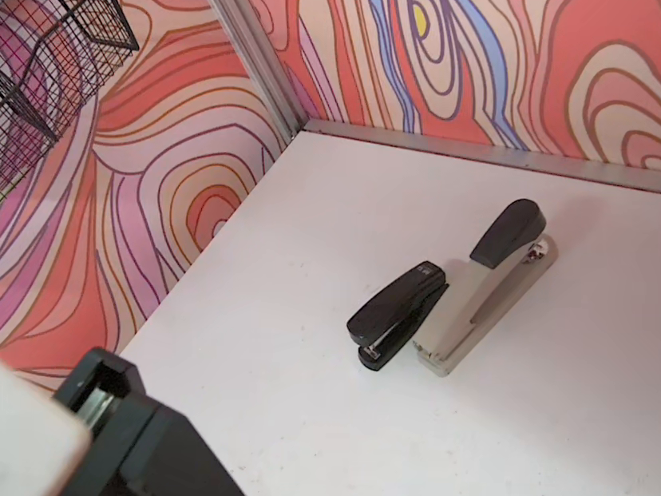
Pixel (291, 58) sits 30.7 inches from the camera.
The depth at pixel (374, 186) is 26.7 inches.
Between pixel (18, 3) and pixel (565, 150), the distance is 23.1 inches.
In this image, pixel (330, 145) is behind pixel (100, 390) by roughly 24.8 inches.
Pixel (18, 3) has a depth from the camera of 21.5 inches.
The estimated depth of pixel (565, 150) from the camera is 23.7 inches.
